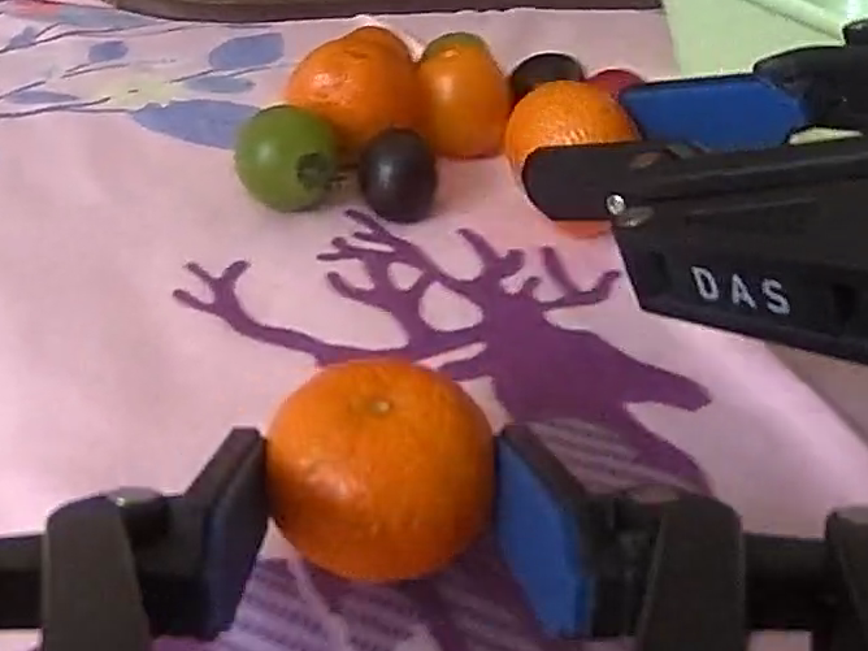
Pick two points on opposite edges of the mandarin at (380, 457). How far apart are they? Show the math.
Physical span ~ 3.3 cm
Edges: (380, 359), (380, 584)
Apparent span = 584 - 359 = 225 px
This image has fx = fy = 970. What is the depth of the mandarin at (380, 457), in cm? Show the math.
Depth = focal length * physical span / apparent span = 970 * 3.3 / 225 = 14.2 cm
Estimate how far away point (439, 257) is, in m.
0.257
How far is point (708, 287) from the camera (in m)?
0.162
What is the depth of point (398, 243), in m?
0.261
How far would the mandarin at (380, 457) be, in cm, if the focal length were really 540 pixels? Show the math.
Depth = focal length * physical span / apparent span = 540 * 3.3 / 225 = 7.9 cm
